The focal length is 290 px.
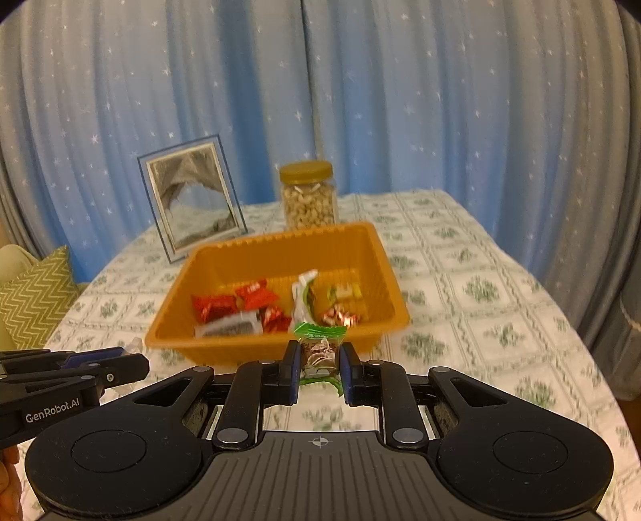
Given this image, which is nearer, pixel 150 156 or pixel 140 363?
pixel 140 363

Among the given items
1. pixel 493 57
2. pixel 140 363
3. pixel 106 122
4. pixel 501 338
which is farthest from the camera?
pixel 106 122

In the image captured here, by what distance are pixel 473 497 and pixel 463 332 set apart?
315 mm

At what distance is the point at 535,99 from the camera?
1.791ft

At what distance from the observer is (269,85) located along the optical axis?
611mm

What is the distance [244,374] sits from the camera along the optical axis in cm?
8.5

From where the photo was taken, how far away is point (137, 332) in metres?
0.383

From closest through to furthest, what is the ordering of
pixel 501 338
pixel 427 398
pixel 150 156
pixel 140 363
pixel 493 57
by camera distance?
pixel 427 398 → pixel 140 363 → pixel 501 338 → pixel 150 156 → pixel 493 57

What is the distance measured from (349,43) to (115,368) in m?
0.820

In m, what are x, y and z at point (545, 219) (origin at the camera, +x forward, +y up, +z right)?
(0.809, 0.199, 0.780)

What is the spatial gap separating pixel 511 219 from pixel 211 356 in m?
0.920

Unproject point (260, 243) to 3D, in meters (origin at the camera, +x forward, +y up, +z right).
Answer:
(0.430, 0.049, -0.086)

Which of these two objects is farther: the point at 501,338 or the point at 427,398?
the point at 501,338

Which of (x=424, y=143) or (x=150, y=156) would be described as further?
(x=424, y=143)

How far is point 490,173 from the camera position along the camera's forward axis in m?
0.768

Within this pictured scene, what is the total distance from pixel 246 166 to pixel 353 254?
1.738ft

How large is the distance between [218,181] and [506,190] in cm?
82.1

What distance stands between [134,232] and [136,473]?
1084 mm

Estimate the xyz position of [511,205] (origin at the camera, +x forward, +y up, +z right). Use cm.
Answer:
(78.1, 22.5, 60.0)

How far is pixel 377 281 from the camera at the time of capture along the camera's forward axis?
0.337m

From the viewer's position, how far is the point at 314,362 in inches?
5.24

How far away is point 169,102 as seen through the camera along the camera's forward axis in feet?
2.167

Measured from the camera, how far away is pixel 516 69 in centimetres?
54.5
